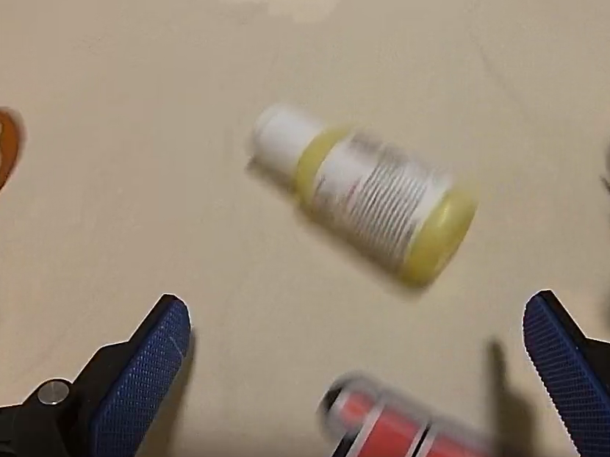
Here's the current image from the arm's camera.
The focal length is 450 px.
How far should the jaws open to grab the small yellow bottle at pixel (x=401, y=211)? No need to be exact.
3 cm
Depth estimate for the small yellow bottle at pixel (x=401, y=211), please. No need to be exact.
14 cm
